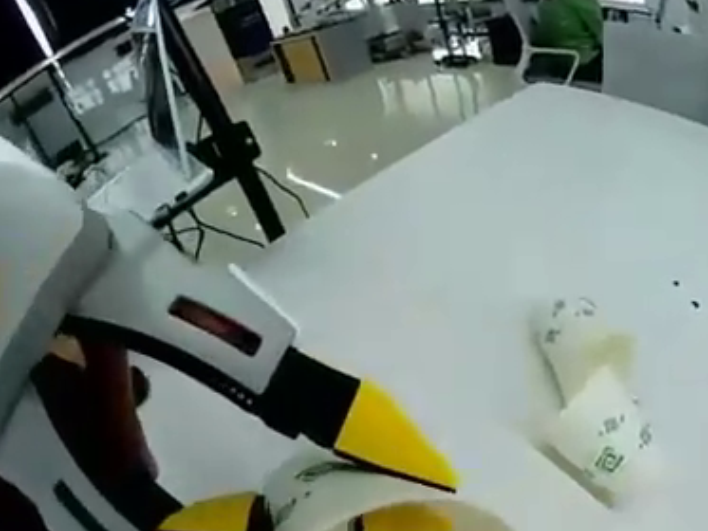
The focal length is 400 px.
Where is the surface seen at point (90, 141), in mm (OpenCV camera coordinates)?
(-3548, -1833, 4460)

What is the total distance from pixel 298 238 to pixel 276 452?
32.8cm

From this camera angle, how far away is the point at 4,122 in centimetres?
362.7

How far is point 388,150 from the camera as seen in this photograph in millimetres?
2511

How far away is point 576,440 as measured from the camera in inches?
7.95

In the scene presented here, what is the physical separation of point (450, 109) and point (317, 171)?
119.2cm

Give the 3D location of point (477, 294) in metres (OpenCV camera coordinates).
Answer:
(0.129, 0.029, 0.401)

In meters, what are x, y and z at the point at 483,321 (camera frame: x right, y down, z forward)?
(0.126, 0.052, 0.373)

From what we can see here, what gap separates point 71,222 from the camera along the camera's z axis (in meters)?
0.070

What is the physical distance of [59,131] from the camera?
13.693ft

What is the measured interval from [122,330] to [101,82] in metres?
6.001

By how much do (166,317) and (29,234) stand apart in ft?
0.150

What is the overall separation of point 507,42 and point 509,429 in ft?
12.425

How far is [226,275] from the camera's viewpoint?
10.6cm

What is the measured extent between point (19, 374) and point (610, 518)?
13.18 inches

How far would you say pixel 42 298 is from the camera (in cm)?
6.6

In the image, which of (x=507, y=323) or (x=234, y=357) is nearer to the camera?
(x=234, y=357)

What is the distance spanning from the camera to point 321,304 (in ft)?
1.477

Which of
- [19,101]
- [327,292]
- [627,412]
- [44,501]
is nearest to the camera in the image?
[44,501]

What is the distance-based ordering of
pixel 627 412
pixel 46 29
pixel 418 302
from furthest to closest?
pixel 46 29 > pixel 418 302 > pixel 627 412

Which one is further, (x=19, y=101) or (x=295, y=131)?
(x=19, y=101)

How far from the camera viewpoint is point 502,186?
0.546 m

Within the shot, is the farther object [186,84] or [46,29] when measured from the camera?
[46,29]
